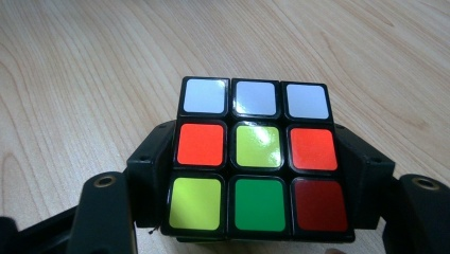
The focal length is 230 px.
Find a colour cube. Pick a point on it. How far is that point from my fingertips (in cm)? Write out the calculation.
Where the fingertips would meet: pixel (242, 140), depth ≈ 11.2 cm
Colour cube: pixel (257, 189), depth ≈ 6.3 cm
Forward = object depth - fingertip depth = 6.3 - 11.2 = -4.9 cm
Right of the fingertips ≈ 0.0 cm
Down from the fingertips ≈ 1.1 cm
Total distance = √(forward² + right² + down²) = √((-4.9)² + 0.0² + 1.1²) = 5.0 cm
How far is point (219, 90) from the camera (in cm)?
7.6
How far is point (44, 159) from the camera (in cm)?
12.9
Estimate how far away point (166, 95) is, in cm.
15.1
